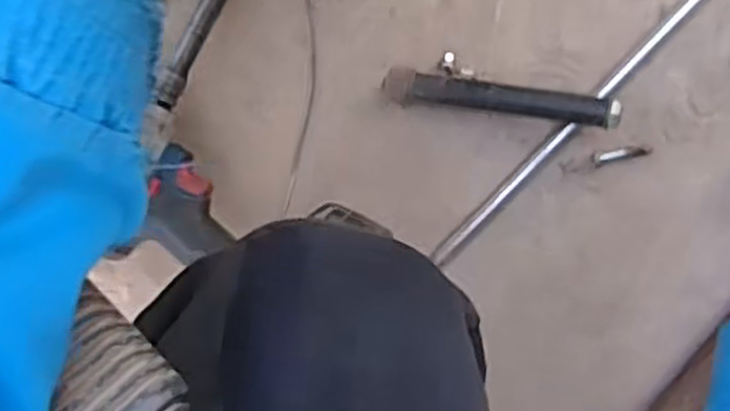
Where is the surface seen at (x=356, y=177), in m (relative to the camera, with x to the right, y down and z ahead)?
(-0.006, -0.022, 0.678)

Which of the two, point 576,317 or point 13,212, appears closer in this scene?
point 13,212

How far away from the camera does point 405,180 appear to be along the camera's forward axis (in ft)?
2.206

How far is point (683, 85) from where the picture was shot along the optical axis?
643 millimetres

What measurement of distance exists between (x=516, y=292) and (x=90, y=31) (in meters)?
0.488

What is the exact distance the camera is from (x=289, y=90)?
695mm

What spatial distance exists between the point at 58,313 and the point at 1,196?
0.038 metres

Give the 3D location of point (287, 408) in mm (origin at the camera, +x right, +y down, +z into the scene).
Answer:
(-30, 77, 319)

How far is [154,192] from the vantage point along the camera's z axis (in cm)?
65.4

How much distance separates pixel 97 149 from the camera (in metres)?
0.244

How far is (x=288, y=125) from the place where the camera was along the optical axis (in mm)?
694

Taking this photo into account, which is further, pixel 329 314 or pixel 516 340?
pixel 516 340

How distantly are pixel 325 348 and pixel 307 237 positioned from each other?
0.054 meters

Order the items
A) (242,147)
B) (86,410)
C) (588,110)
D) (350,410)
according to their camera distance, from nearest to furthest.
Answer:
1. (86,410)
2. (350,410)
3. (588,110)
4. (242,147)

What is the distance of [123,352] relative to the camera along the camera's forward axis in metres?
0.284

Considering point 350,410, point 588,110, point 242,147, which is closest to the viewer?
point 350,410

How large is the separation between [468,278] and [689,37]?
0.808 feet

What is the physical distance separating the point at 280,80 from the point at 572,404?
34.8 cm

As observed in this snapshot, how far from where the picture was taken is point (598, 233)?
655mm

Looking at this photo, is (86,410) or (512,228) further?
(512,228)

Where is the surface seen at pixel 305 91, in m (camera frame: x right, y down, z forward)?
(-0.047, -0.090, 0.693)

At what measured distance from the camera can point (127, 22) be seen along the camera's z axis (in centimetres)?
24.1

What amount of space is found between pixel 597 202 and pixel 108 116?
1.579ft
